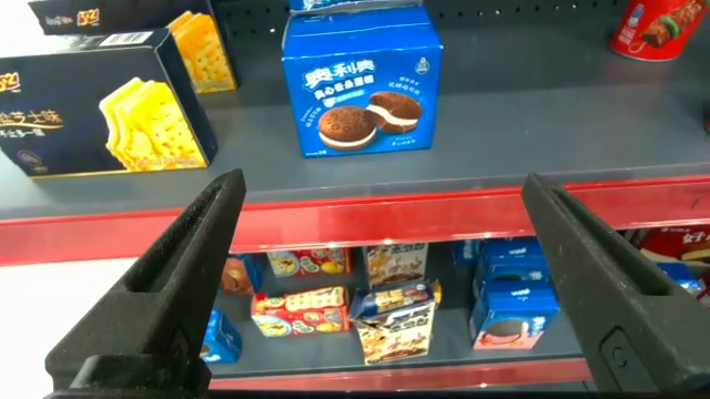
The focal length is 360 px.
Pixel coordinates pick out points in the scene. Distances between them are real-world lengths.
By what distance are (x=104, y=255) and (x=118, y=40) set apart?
0.166 meters

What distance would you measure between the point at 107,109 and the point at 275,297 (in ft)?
1.278

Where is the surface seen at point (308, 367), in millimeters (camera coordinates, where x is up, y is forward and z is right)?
(-265, 584, -74)

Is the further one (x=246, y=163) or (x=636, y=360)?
(x=246, y=163)

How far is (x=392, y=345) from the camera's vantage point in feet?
1.757

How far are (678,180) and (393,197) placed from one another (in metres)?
0.218

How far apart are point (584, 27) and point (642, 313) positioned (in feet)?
1.619

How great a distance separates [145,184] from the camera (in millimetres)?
290

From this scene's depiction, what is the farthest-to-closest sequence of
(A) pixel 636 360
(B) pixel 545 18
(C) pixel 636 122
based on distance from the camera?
(B) pixel 545 18 → (C) pixel 636 122 → (A) pixel 636 360

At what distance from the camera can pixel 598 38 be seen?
423mm

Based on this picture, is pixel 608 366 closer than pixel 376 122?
Yes

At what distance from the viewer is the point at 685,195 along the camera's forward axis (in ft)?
0.914

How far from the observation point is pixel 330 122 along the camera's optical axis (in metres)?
0.279

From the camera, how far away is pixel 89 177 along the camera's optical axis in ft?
0.979

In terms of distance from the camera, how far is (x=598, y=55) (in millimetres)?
395

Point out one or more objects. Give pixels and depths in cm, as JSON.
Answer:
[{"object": "blue cookie box", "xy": [363, 77], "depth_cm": 25.5}]

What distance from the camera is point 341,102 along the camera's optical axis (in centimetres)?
26.8

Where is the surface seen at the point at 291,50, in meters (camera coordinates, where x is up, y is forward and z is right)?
(0.105, 0.249, -0.044)
